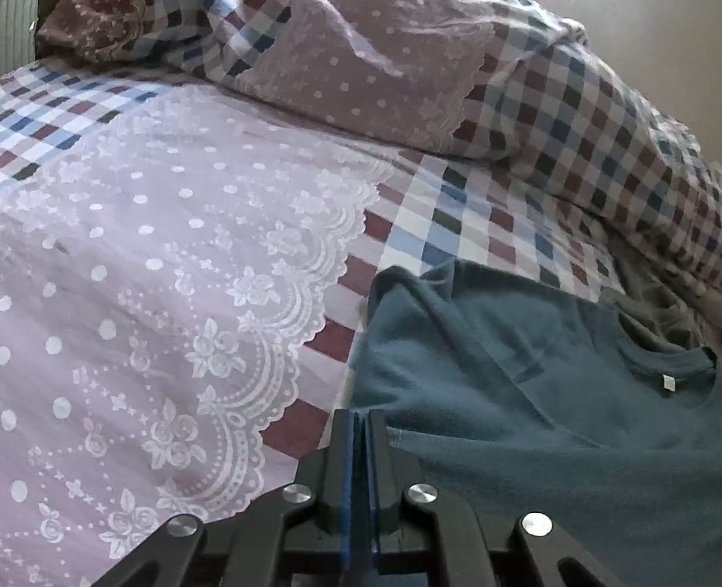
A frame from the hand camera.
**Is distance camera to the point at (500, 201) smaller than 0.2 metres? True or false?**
False

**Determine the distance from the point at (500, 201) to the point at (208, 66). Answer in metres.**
About 0.347 metres apart.

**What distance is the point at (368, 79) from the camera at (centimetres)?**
It's 33.6 centimetres away.

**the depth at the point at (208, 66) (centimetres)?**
About 33.0 centimetres.

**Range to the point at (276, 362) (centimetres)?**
It's about 15.7 centimetres away.

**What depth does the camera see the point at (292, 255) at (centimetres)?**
20.2 centimetres or so.

